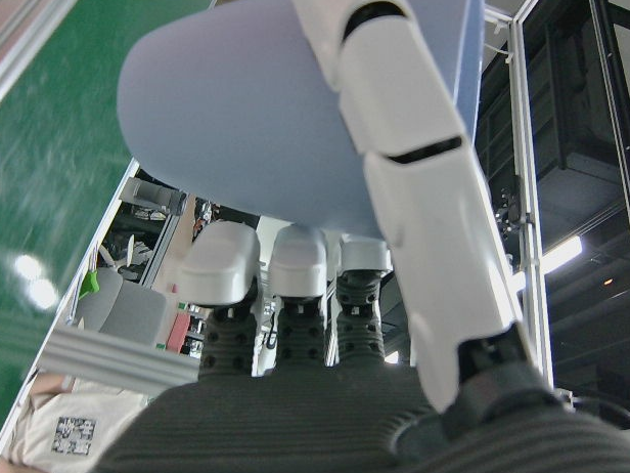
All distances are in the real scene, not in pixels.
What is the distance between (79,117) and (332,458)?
405 millimetres

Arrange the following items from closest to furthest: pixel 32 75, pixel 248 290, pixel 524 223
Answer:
pixel 248 290, pixel 32 75, pixel 524 223

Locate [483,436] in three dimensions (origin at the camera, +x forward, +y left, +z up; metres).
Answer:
(0.068, -0.024, -0.029)

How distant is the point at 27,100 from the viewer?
12.48 inches

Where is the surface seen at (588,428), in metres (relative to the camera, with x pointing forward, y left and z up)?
(0.066, -0.038, -0.027)

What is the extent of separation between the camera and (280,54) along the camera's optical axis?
115 millimetres

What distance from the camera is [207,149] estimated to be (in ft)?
0.430

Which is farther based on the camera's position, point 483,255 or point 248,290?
point 248,290

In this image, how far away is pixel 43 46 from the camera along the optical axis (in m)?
0.318

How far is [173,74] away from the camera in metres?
0.128

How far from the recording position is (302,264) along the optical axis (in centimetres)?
16.9

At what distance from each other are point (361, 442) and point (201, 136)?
0.088 metres

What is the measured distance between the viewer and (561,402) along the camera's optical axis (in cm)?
7.2

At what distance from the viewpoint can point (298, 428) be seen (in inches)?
3.43

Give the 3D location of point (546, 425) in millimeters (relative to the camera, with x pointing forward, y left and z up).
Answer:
(66, -32, -26)

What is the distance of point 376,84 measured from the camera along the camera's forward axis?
0.263ft

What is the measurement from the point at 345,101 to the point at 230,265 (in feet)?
0.259

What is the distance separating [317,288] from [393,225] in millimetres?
93

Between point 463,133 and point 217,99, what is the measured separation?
71mm

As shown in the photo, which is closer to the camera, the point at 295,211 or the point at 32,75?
the point at 295,211

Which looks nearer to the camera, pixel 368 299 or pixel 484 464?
pixel 484 464

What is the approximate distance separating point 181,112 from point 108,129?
393mm

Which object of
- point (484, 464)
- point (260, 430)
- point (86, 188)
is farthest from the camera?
point (86, 188)
